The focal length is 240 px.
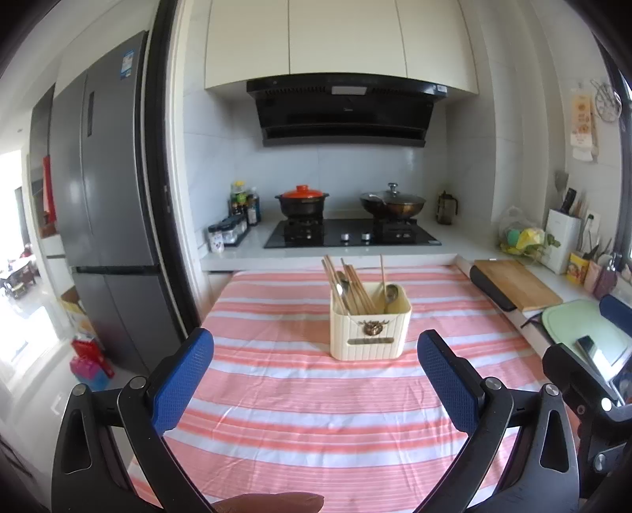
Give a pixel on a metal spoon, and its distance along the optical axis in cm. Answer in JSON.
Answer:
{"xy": [390, 294], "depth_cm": 54.0}

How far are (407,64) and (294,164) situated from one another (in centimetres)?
80.8

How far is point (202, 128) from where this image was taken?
83.4 centimetres

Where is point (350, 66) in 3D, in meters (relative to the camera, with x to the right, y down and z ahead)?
(0.147, -0.795, 0.754)

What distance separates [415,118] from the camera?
100.9cm

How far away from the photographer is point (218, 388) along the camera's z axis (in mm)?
413

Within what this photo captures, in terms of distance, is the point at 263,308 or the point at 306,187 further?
the point at 306,187

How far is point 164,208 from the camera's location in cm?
73.2

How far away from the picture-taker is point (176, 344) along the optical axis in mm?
1003

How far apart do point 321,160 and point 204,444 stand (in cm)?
132.4

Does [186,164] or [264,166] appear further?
[264,166]

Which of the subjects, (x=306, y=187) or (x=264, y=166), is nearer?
(x=306, y=187)

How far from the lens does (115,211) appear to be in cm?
75.5

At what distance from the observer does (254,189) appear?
1.301m

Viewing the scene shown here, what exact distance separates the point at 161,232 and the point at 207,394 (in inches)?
24.95

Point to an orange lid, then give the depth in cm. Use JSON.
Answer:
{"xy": [302, 193], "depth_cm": 104.9}

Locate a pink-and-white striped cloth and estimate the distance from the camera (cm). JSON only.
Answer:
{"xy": [300, 414], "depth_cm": 36.8}

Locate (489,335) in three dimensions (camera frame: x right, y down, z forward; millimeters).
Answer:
(452, 192, 490)

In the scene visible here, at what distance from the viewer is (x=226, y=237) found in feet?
3.227

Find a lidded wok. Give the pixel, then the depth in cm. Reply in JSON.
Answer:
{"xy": [392, 201], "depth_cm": 96.6}

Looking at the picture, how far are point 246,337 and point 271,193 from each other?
976mm
